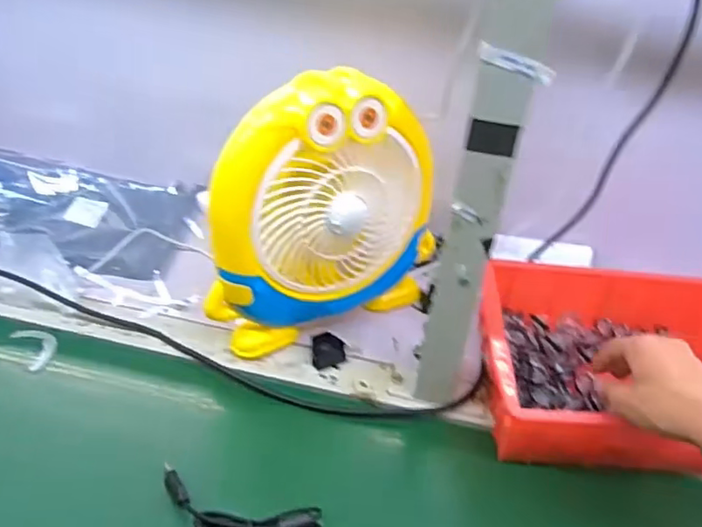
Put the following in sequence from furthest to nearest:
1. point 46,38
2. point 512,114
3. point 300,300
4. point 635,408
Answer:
point 46,38 > point 300,300 > point 635,408 > point 512,114

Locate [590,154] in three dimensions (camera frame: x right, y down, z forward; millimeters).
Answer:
(245, -111, 590)

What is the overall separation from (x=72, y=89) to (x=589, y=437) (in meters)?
0.945

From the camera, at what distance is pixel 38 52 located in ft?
3.147

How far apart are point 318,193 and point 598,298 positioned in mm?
340

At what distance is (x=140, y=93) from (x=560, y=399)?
85.8 cm

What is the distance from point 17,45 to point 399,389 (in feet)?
2.692

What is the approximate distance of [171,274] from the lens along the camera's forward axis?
28.05 inches

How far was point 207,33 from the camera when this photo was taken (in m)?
1.054

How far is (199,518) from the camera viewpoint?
46.4 cm

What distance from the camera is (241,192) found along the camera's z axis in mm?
520

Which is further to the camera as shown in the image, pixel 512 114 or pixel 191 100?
pixel 191 100

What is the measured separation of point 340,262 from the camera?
61.3 cm

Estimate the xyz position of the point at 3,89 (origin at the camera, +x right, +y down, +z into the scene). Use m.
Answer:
(-0.545, -0.273, 0.941)

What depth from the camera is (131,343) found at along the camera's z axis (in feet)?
2.052

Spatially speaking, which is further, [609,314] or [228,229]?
[609,314]

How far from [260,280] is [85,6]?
0.691 metres

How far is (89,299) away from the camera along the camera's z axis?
0.655 meters

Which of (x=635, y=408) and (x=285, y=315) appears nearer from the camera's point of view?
(x=635, y=408)

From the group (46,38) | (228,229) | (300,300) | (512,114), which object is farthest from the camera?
(46,38)

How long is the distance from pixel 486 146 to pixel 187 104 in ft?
2.584

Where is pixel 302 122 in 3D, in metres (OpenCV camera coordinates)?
(-0.041, -0.120, 0.503)

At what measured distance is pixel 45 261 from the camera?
26.24 inches
